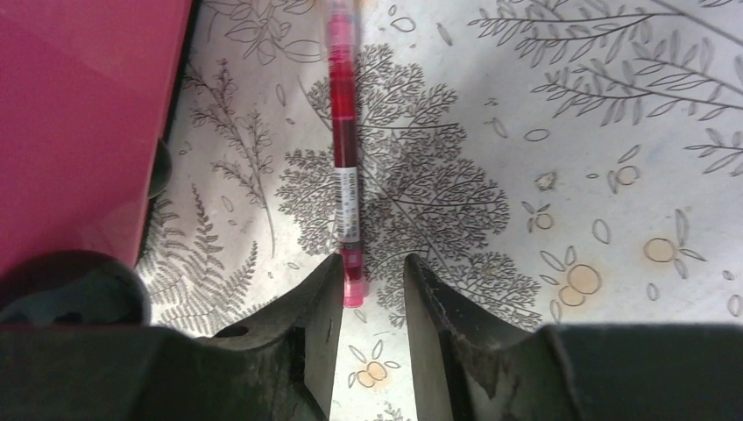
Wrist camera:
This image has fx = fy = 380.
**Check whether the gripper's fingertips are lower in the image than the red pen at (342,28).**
Yes.

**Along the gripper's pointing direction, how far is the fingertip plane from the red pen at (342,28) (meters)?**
Estimated 0.061 m.

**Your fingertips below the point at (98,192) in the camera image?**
Yes.

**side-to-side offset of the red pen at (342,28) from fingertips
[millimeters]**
11 mm left, more or less.

